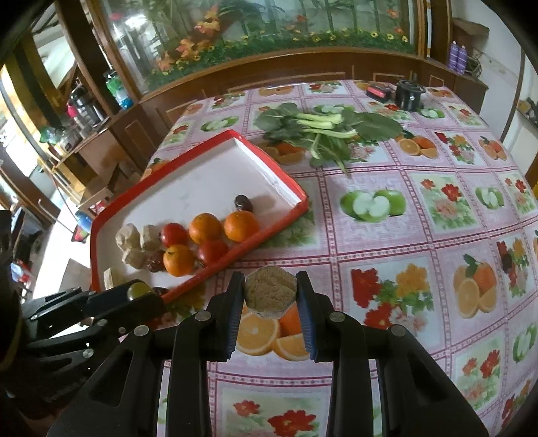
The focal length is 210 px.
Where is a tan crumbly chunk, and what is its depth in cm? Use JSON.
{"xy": [271, 293], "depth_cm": 10.3}
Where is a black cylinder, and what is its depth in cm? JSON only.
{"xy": [408, 94], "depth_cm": 28.9}
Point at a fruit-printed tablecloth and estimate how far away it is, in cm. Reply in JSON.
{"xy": [420, 215], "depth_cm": 20.1}
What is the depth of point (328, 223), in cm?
22.4
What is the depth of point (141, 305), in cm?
10.8
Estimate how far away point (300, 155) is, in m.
0.293
